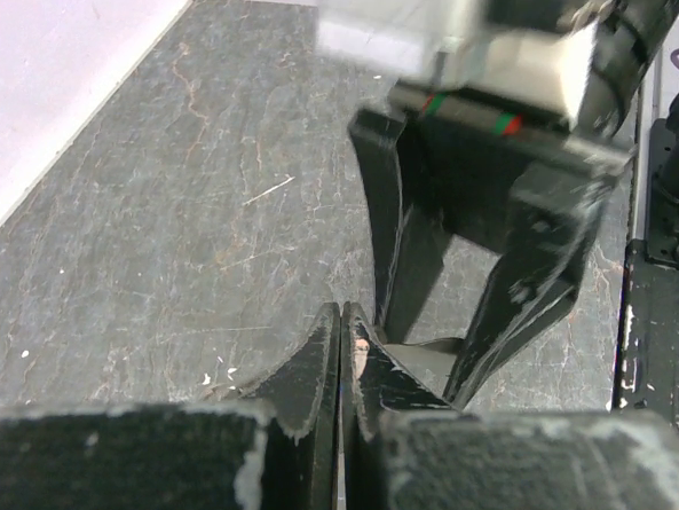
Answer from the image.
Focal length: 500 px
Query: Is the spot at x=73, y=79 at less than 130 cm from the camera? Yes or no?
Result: yes
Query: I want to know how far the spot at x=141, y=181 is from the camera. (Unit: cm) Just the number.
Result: 62.4
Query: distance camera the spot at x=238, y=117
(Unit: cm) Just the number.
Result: 66.6
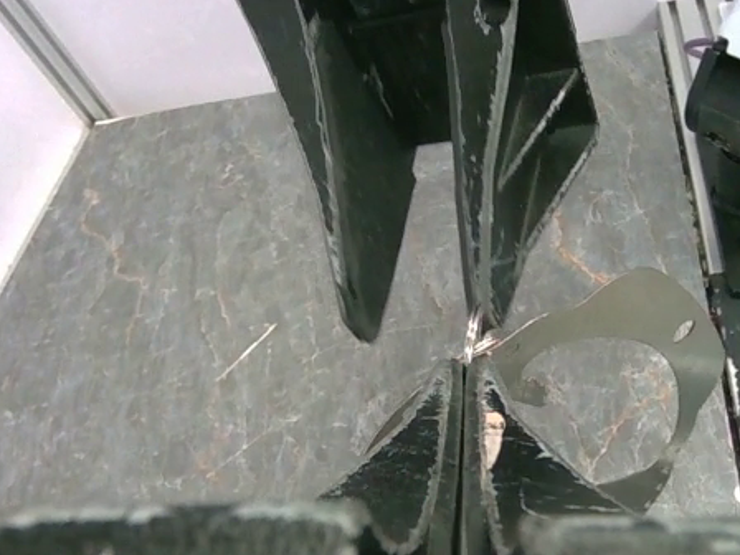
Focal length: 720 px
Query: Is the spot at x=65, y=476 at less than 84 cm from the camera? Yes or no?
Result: yes
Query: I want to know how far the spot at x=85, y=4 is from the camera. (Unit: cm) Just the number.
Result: 88.2
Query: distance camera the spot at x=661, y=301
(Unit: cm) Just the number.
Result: 51.2
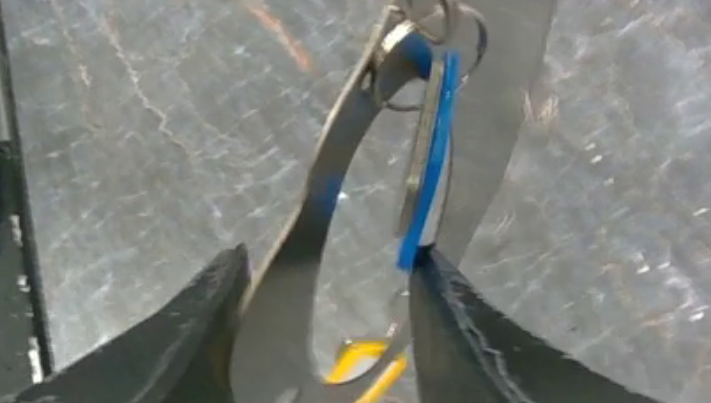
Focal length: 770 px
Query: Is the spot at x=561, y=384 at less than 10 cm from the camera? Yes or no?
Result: yes
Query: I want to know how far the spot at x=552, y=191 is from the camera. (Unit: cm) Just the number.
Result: 38.7
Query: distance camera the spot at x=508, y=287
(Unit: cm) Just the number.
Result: 37.0
